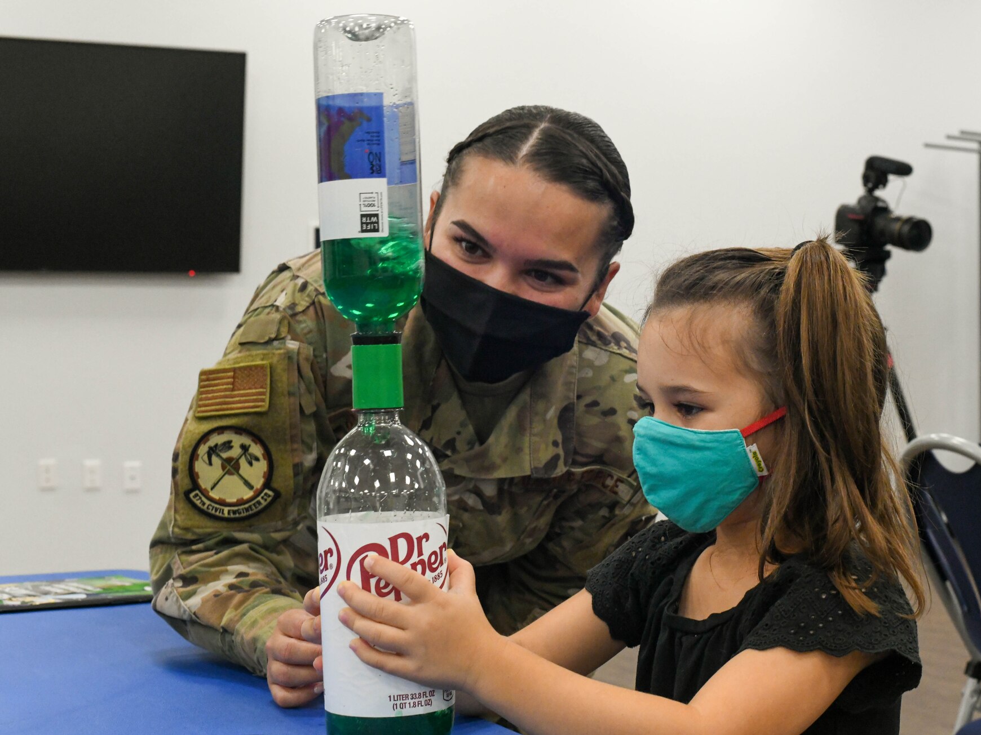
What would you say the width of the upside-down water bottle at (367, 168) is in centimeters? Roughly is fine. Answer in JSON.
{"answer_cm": 6}
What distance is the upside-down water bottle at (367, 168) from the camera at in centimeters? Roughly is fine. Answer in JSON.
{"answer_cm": 101}
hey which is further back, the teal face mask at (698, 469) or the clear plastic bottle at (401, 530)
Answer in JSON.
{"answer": "teal face mask"}
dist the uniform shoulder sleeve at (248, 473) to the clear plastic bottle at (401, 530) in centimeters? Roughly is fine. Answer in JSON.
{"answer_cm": 39}
